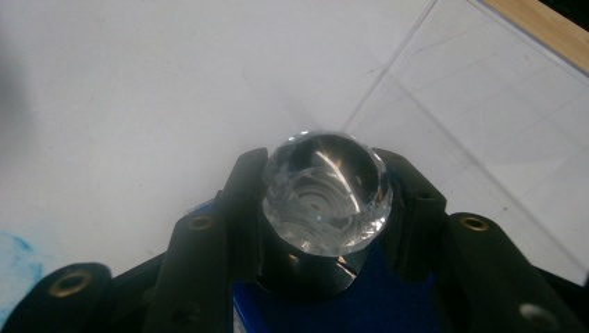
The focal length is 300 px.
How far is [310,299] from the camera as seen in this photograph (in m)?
0.098

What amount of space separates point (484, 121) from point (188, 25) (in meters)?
0.218

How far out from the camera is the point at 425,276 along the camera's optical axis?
84 millimetres

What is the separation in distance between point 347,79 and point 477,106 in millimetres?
90

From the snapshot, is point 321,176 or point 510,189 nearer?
point 321,176

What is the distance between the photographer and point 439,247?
76 millimetres

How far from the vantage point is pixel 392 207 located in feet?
0.289

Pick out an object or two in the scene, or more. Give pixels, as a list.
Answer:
- glass knob [327,194]

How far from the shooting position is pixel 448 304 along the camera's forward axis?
68mm

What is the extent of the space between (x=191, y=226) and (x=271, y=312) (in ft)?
0.151

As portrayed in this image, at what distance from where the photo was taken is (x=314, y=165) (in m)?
0.092

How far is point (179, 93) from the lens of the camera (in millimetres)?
188

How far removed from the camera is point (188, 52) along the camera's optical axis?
20.7 cm

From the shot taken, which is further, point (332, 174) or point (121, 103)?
point (121, 103)

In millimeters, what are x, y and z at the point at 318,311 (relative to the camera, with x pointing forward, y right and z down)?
(104, 9, 50)

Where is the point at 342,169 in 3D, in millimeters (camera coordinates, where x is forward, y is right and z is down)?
(91, 15, 1)

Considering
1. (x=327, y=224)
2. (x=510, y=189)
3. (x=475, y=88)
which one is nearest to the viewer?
(x=327, y=224)

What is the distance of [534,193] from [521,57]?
0.126 metres
